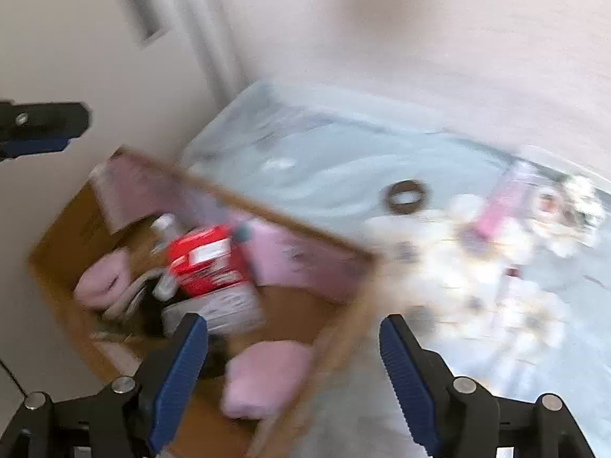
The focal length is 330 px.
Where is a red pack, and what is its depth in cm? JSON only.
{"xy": [204, 259], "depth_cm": 24.3}
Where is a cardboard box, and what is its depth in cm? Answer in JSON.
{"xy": [213, 445], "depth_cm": 17.5}
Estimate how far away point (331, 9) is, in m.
0.315
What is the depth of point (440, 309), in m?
0.254
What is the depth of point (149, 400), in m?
0.067
